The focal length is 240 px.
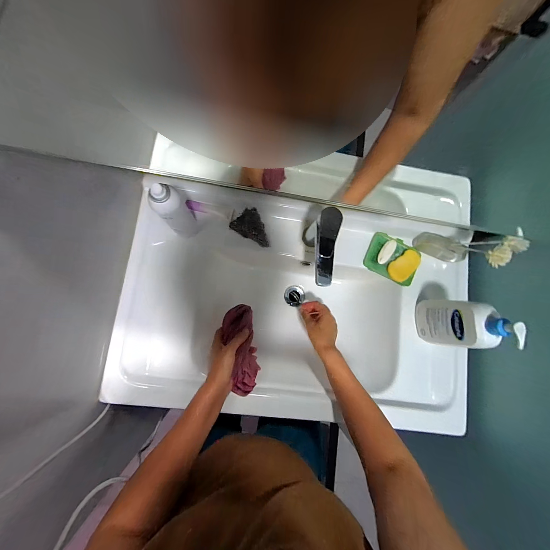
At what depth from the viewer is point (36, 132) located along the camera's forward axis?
0.984ft

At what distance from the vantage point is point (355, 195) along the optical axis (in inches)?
22.34

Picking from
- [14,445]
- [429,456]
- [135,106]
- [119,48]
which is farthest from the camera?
[429,456]

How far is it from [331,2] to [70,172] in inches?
23.03

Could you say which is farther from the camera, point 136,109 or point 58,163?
point 136,109

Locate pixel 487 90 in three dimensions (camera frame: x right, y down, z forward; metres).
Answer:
(0.612, -0.532, 0.681)

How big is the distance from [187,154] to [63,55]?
250mm

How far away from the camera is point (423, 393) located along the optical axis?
0.551 metres

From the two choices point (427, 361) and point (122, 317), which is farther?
point (427, 361)

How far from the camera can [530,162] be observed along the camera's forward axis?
521 millimetres

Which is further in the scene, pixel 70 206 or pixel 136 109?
pixel 136 109

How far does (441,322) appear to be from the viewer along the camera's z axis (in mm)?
501

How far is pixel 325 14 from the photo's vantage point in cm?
48.5

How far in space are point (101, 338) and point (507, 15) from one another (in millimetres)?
1248

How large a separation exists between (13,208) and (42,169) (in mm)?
68

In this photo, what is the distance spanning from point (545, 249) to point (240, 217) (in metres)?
0.586

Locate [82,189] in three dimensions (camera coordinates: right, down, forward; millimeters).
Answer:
(-333, -147, 407)

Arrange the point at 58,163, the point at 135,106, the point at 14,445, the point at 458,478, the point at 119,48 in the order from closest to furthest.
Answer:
the point at 14,445 < the point at 58,163 < the point at 119,48 < the point at 135,106 < the point at 458,478

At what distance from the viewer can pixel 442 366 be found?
21.50 inches

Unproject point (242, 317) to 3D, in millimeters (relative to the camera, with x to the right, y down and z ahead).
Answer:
(-70, 93, 518)

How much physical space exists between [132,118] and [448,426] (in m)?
0.945

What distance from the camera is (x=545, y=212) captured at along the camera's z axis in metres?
0.453

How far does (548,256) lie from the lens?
42.5 centimetres
